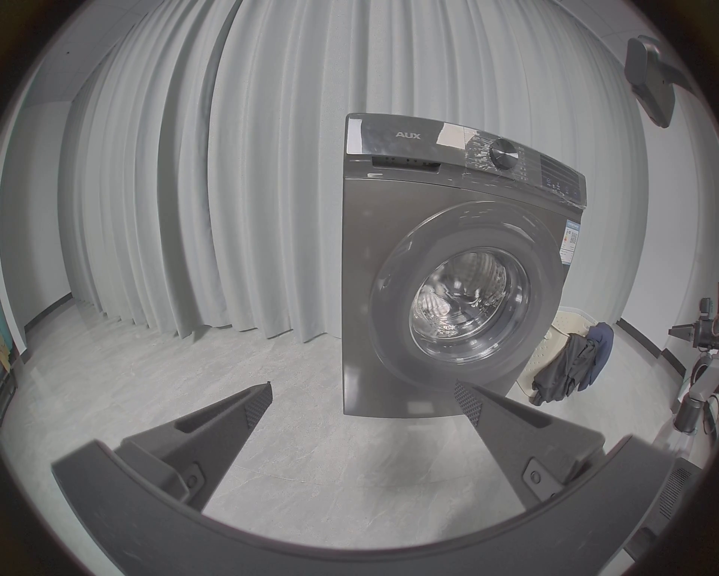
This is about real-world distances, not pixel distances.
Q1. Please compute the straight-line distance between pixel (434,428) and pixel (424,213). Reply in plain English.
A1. Close to 69 centimeters.

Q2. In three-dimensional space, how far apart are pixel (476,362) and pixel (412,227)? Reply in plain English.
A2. Somewhere around 39 centimeters.

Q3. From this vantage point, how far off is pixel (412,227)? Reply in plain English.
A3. I'd estimate 35 centimeters.

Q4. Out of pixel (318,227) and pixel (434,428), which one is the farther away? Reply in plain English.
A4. Pixel (318,227) is the farther one.

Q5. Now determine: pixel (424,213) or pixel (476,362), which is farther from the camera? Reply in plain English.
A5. Pixel (476,362) is deeper.

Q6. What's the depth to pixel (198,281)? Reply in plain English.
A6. Close to 86 centimeters.

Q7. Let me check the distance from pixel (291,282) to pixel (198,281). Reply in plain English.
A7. Around 55 centimeters.

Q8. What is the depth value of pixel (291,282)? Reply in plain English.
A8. The depth is 85 centimeters.

